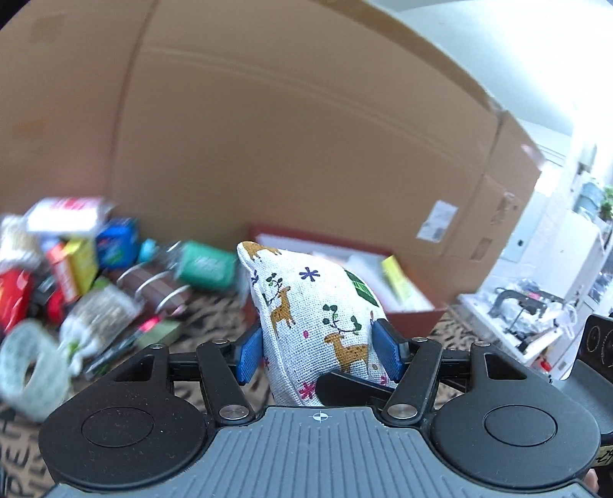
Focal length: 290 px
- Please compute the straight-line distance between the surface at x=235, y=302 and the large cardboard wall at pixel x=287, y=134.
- 0.259 meters
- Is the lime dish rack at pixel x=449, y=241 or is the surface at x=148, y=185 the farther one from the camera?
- not found
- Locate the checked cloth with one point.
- not in this picture
